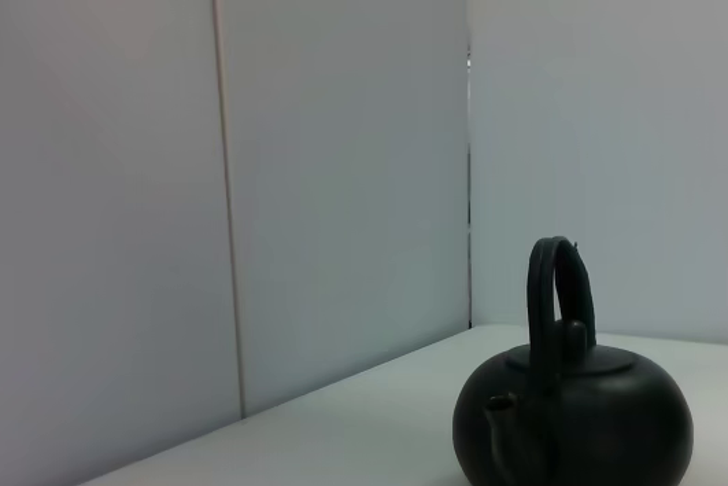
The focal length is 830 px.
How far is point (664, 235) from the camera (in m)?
0.871
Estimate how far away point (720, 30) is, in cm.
80.1
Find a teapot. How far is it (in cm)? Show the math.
Location: (572, 424)
Edges: (495, 356), (690, 454)
Span in the image = sqrt((690 - 495)^2 + (454 - 356)^2) = 218 px
True span ≈ 11.9 cm
Distance from the camera = focal length * true span / span in the image = 830 * 11.9 / 218 = 45.3 cm
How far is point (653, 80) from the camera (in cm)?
84.2
